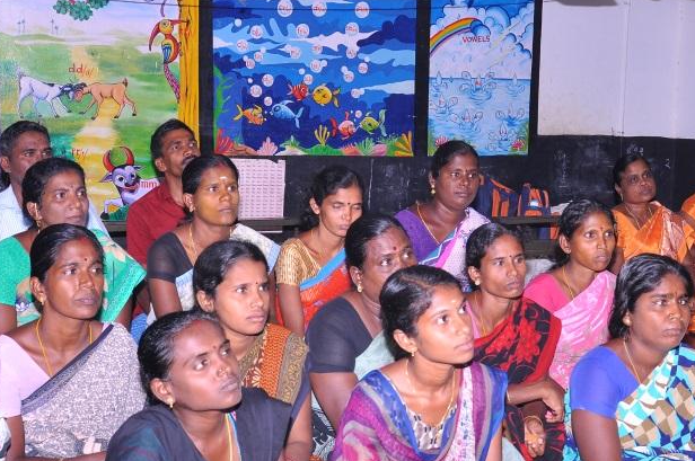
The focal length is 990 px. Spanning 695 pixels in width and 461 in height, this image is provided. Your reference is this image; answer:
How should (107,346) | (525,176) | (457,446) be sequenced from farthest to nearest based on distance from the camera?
1. (525,176)
2. (107,346)
3. (457,446)

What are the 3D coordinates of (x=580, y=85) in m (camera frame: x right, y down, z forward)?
(2.16, -1.35, 9.10)

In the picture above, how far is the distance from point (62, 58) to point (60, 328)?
4.37m

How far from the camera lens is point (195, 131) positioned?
25.1 ft

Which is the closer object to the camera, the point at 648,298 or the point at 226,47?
the point at 648,298

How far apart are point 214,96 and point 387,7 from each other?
64.3 inches

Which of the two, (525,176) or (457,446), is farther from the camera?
(525,176)

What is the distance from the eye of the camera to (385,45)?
26.8 ft

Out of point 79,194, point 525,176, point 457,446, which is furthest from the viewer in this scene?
point 525,176

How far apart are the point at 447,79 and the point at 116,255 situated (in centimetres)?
475

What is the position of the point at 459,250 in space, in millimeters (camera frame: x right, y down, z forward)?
(553, 100, 4834)

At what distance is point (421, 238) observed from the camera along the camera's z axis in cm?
511

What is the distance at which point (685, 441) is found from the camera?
10.5ft

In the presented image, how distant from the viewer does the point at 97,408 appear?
3.25 meters

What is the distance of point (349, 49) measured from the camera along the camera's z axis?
8.05 meters

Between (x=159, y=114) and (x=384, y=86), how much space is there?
6.13ft

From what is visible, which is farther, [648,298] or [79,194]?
[79,194]

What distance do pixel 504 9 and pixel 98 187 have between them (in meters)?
3.78

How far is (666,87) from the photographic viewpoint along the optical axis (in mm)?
9511

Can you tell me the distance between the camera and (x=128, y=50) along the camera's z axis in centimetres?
738

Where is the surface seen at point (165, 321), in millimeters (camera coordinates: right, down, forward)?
(-484, 244, 2662)

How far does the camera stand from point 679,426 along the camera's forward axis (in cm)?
317

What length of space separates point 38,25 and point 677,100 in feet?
19.4
